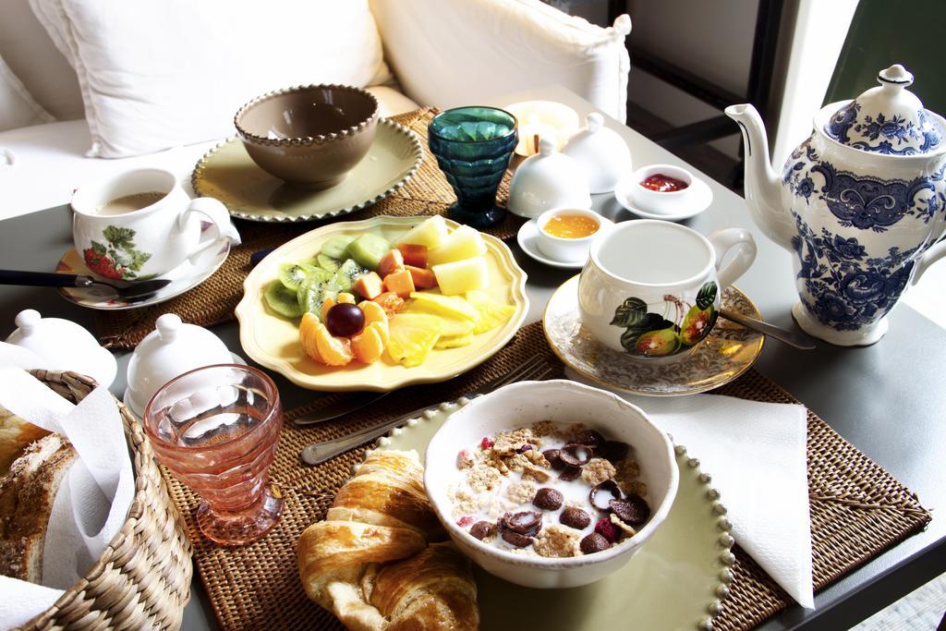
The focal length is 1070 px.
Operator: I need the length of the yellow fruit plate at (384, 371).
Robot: Approx. 21.5cm
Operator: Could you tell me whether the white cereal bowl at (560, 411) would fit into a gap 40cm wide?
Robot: Yes
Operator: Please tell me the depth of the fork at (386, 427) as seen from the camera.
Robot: Approx. 72.7cm
